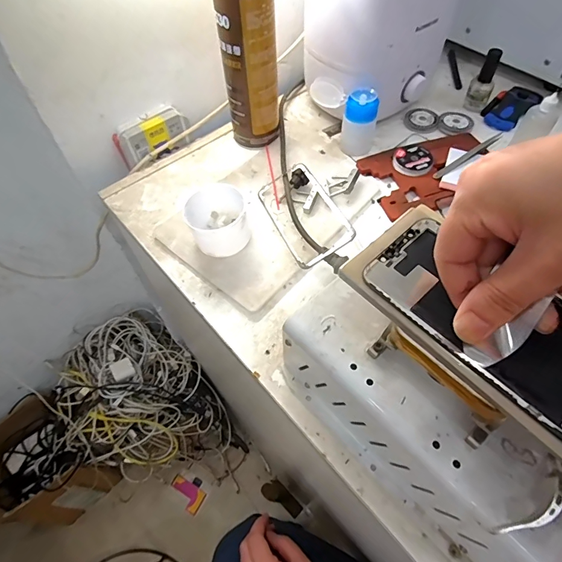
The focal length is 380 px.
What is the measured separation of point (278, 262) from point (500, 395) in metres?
0.262

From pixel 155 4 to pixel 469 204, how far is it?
444mm

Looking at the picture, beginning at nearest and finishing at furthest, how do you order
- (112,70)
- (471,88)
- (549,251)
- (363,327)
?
(549,251) < (363,327) < (112,70) < (471,88)

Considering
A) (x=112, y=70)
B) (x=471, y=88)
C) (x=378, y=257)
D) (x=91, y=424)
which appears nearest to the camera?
(x=378, y=257)

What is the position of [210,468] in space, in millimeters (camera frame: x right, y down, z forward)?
(-179, 474, 969)

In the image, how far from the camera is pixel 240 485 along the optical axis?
0.974 m

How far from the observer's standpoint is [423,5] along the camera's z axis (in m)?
0.435

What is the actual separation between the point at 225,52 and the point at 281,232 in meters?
0.212

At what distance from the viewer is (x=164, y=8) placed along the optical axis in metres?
0.451

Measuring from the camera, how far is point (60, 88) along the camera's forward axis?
424mm

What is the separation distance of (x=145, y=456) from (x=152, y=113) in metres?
0.713

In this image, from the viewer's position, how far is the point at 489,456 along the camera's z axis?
239 mm

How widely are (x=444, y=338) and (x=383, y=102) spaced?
0.419 metres

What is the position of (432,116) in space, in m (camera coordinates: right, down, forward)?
(0.213, -0.232, 0.543)

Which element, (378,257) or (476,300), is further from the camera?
(378,257)

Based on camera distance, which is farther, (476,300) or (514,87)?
(514,87)

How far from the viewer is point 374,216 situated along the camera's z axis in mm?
464

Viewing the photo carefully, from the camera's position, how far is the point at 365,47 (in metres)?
0.453

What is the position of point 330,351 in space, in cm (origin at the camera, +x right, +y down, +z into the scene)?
(3.6, 5.2, 28.1)

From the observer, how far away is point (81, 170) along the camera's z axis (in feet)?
1.650

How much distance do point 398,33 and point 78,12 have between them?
346 millimetres

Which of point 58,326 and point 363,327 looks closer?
point 363,327

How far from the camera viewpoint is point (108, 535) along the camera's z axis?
955 mm
